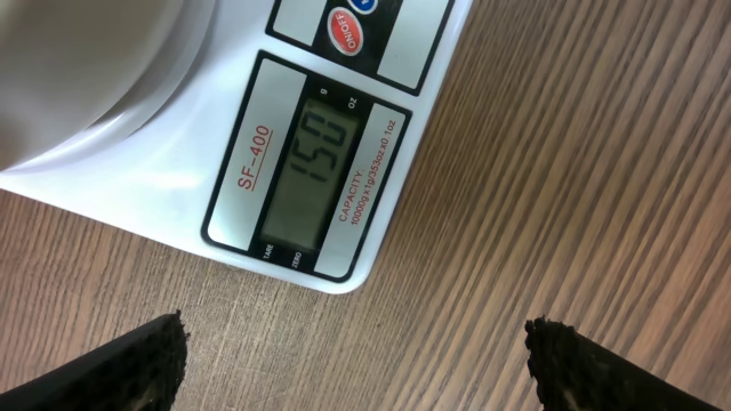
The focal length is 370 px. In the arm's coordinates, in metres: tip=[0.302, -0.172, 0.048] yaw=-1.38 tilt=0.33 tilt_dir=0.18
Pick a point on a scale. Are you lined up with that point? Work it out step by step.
Scale: at (255, 177)
Spot straight below the gripper: (363, 281)
Gap right in the image: about -0.038 m
Gap up in the image: about 0.039 m
Image right, in the arm's axes = (cos(yaw), sin(yaw)) = (cos(-1.38), sin(-1.38)) = (0.190, -0.982)
Image up, in the arm's axes = (-sin(yaw), cos(yaw)) = (0.982, 0.190)
Move = gap right * image right + gap up * image up = -0.038 * (0.190, -0.982) + 0.039 * (0.982, 0.190) = (0.031, 0.045) m
Target = tip + move = (0.302, -0.172) + (0.031, 0.045) = (0.333, -0.127) m
Length of the move = sqrt(0.031^2 + 0.045^2) = 0.055 m
Lined up (within 0.02 m)? 0.055 >= 0.02, so no
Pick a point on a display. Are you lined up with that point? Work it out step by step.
Display: at (308, 186)
Spot straight below the gripper: (363, 281)
Gap right in the image: about -0.020 m
Gap up in the image: about 0.035 m
Image right, in the arm's axes = (cos(yaw), sin(yaw)) = (cos(-1.38), sin(-1.38)) = (0.190, -0.982)
Image up, in the arm's axes = (-sin(yaw), cos(yaw)) = (0.982, 0.190)
Move = gap right * image right + gap up * image up = -0.020 * (0.190, -0.982) + 0.035 * (0.982, 0.190) = (0.031, 0.026) m
Target = tip + move = (0.302, -0.172) + (0.031, 0.026) = (0.333, -0.146) m
Length of the move = sqrt(0.031^2 + 0.026^2) = 0.040 m
Lined up (within 0.02 m)? 0.040 >= 0.02, so no
